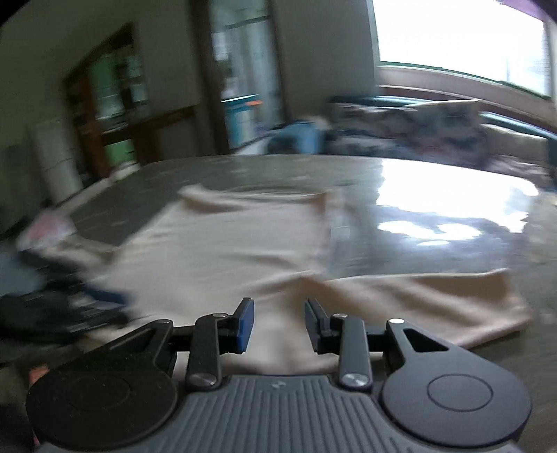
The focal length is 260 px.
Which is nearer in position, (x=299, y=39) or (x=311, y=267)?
(x=311, y=267)

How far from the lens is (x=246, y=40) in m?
3.18

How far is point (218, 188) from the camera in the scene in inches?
18.99

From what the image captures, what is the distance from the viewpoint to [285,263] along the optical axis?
275 millimetres

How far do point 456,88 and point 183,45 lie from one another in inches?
100.84

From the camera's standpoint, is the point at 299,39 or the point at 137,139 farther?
the point at 137,139

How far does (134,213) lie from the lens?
1.470 ft

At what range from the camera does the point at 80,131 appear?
303.6 cm

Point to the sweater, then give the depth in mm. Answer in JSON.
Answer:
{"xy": [226, 244], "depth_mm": 320}

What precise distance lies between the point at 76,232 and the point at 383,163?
672 millimetres

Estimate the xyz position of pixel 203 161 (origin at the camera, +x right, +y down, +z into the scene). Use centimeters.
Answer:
(-19.9, -21.7, 66.1)

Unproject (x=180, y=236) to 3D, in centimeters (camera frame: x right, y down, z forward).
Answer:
(-13.7, -0.8, 34.9)

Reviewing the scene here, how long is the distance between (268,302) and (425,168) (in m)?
0.45

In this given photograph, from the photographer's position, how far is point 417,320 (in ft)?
0.61

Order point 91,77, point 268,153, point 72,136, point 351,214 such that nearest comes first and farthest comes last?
point 351,214 < point 268,153 < point 91,77 < point 72,136

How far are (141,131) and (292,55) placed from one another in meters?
1.36

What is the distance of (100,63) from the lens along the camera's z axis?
257.2 centimetres

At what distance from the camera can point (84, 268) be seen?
316 mm

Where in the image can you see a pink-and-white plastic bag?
(45, 227)
